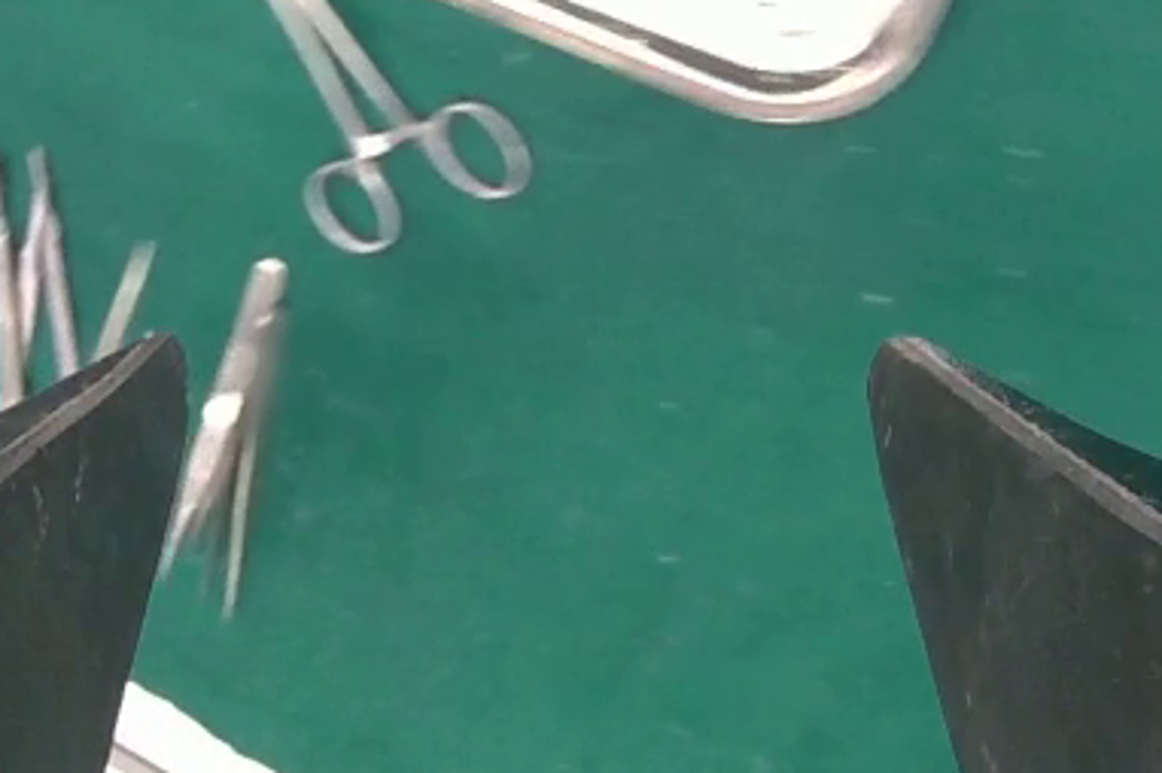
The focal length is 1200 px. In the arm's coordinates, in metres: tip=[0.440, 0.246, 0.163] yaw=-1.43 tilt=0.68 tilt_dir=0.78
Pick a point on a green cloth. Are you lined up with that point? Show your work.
Green cloth: pixel (579, 631)
Going straight down, the gripper lands at: (809, 93)
Error right in the picture ≈ -0.056 m
Error up in the picture ≈ -0.173 m
Picture right, in the arm's axes = (cos(yaw), sin(yaw)) = (cos(-1.43), sin(-1.43)) = (0.140, -0.990)
Picture up, in the arm's axes = (-sin(yaw), cos(yaw)) = (0.990, 0.140)
Move = error right × picture right + error up × picture up = -0.056 × (0.140, -0.990) + (-0.173) × (0.990, 0.140) = (-0.179, 0.031) m
Target = tip + move = (0.440, 0.246) + (-0.179, 0.031) = (0.261, 0.277) m
Distance to move = √((-0.179)² + 0.031²) = 0.182 m
Lined up (within 0.02 m)? 0.182 ≥ 0.02, so no
